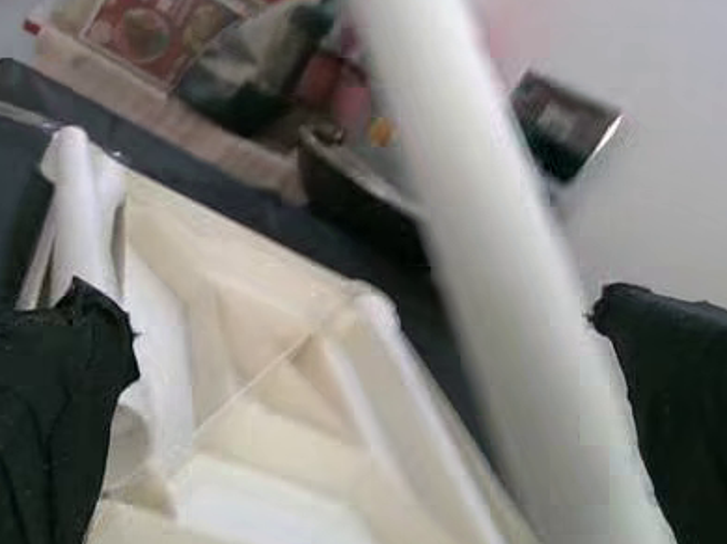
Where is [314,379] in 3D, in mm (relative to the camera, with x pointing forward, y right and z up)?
(595, -39, -83)

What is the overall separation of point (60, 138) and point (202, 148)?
0.75 meters

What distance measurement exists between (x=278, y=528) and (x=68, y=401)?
1.160 feet

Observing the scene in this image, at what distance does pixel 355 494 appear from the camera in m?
0.48

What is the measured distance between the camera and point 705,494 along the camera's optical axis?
0.08 meters

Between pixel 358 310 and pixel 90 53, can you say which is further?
pixel 90 53

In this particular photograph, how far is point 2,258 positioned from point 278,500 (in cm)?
23.8

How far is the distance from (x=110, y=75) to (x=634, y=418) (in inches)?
52.50

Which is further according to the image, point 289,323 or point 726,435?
point 289,323

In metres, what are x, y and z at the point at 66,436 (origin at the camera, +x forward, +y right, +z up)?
(0.080, -0.032, -0.018)

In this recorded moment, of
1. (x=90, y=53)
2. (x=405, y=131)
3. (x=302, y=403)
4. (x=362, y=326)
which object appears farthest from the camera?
(x=90, y=53)

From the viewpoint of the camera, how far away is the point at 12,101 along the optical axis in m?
0.78

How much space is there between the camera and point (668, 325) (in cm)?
9.2

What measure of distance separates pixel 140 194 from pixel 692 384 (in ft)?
2.12

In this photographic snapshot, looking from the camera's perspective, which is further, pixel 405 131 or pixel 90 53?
pixel 90 53

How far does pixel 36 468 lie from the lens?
2.86 inches

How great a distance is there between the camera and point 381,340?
2.334 ft

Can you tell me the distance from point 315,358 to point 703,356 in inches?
21.08

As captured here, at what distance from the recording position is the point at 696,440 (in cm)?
8.5

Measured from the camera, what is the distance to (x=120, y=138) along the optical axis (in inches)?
35.00

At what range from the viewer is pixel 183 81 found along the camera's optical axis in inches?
52.55

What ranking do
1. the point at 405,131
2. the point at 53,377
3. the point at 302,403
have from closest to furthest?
1. the point at 53,377
2. the point at 405,131
3. the point at 302,403

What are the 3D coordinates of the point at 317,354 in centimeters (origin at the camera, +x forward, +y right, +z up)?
(61.5, -3.7, -6.6)
